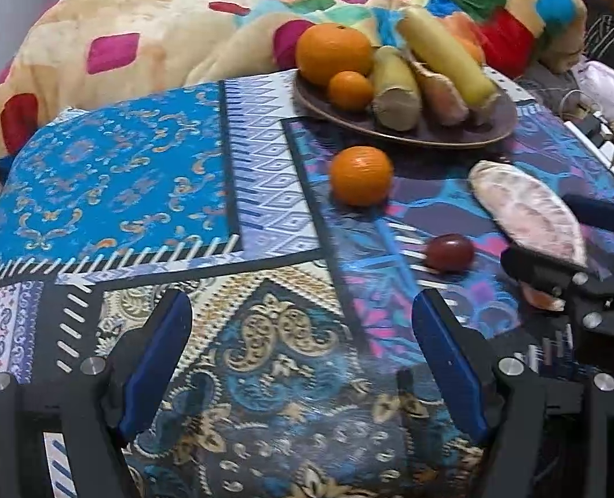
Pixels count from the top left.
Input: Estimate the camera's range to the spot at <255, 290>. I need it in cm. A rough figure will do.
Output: 17
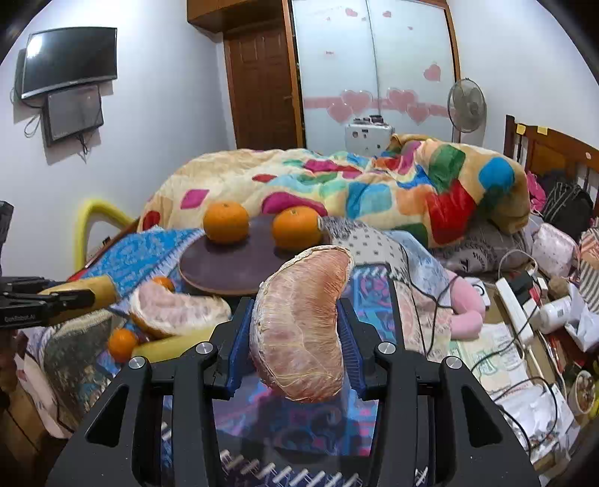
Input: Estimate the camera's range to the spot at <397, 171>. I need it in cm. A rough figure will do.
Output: 83
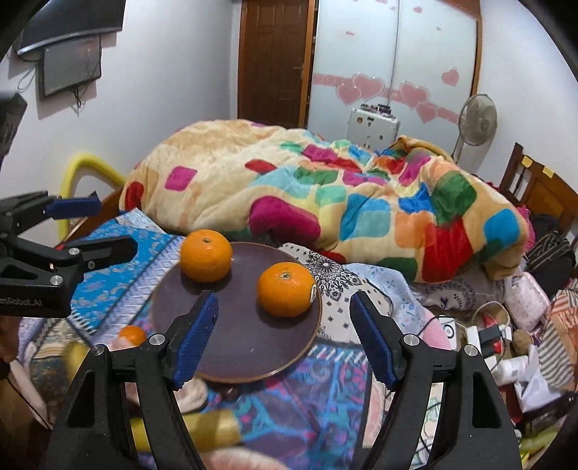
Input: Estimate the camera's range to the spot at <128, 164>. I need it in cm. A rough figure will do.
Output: 121
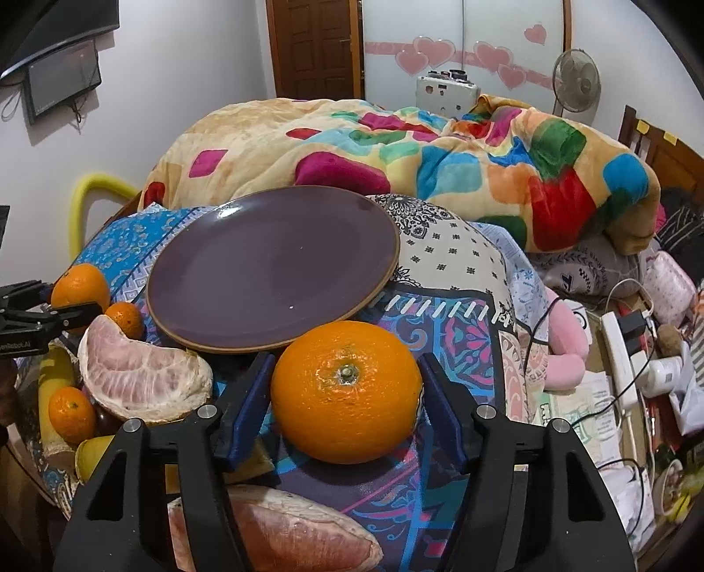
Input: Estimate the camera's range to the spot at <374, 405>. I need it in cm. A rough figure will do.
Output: 9
